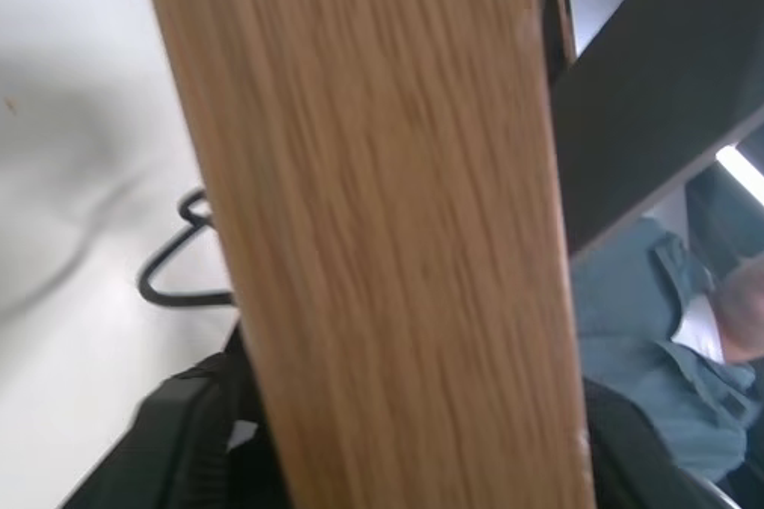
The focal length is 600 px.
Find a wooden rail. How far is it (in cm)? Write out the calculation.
Position in the image: (408, 339)
Endpoints: (244, 338), (570, 301)
Size in the image = sqrt((570 - 244)^2 + (338 - 301)^2) = 328 px
Actual size: about 3.6 cm
Distance from the camera = focal length * actual size / size in the image = 600 * 3.6 / 328 = 6.6 cm
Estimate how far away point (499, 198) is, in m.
0.062
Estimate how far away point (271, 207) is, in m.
0.066
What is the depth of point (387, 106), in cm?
6.2
